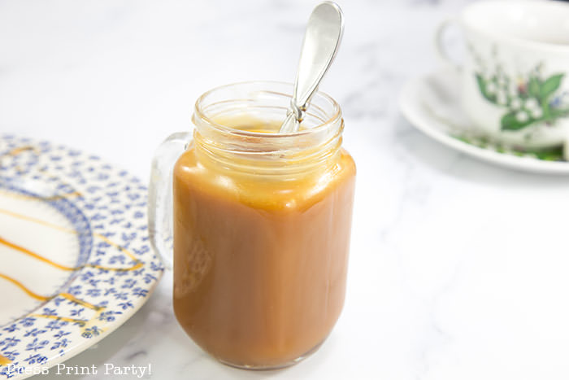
Determine the physical width of the glass mason jar.
A: 132 mm
B: 270 mm
C: 189 mm
D: 92 mm
D: 92 mm
Which spans more at its longest, the jar rim seen at 261,134 or the glass mason jar?
A: the jar rim
B: the glass mason jar
B: the glass mason jar
What's nearer the camera in this picture, the glass mason jar or the mason jar handle seen at 164,195?
A: the glass mason jar
B: the mason jar handle
A: the glass mason jar
How far is the jar rim seen at 261,134 to the mason jar handle seen at 164,195?
A: 608 mm
B: 176 mm
C: 327 mm
D: 95 mm
D: 95 mm
